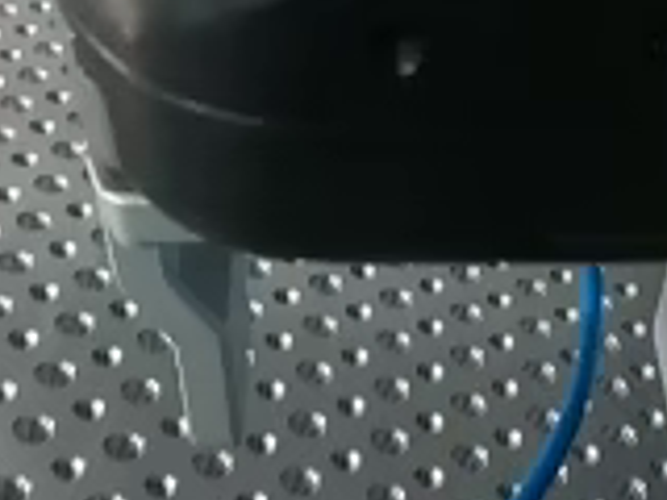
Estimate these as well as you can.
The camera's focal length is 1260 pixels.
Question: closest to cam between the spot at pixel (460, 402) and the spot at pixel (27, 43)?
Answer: spot at pixel (460, 402)

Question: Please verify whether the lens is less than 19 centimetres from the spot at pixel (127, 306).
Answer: no

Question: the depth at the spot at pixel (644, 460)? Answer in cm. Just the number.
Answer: 31.2

